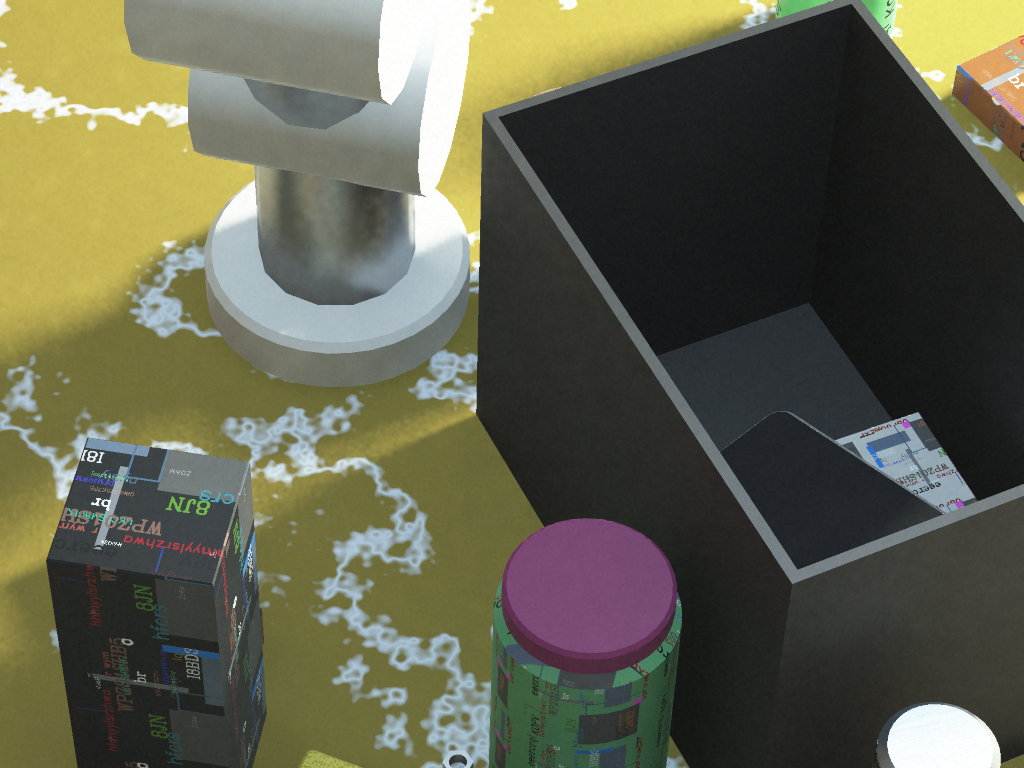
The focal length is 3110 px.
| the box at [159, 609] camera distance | 4.3 ft |
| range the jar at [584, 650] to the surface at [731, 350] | 1.1 ft |
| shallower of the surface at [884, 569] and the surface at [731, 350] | The surface at [884, 569] |
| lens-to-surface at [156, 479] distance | 4.4 ft |
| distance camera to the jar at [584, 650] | 4.4 ft |
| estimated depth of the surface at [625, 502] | 4.7 ft |
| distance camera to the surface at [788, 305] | 5.5 ft |
